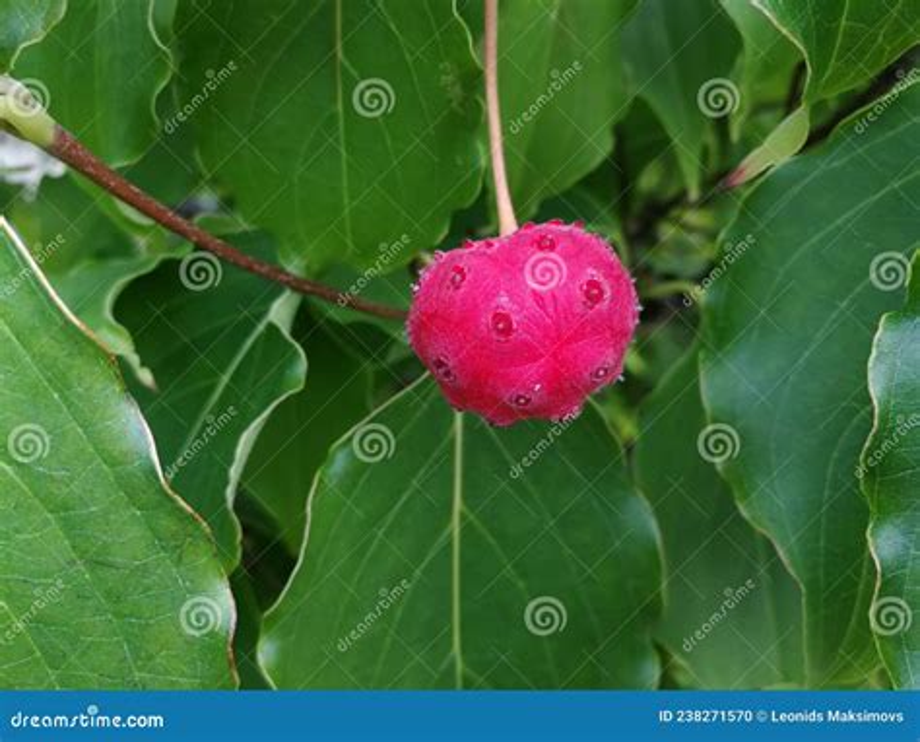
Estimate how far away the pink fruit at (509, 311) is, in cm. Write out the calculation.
Endpoints: (405, 323), (638, 323)
Actual size ≈ 2.2 cm
Size in the image = 638 - 405 = 233 px
Focal length ≈ 2380 px
Depth = focal length · actual size / size in the image = 2380 · 2.2 / 233 = 22.5 cm
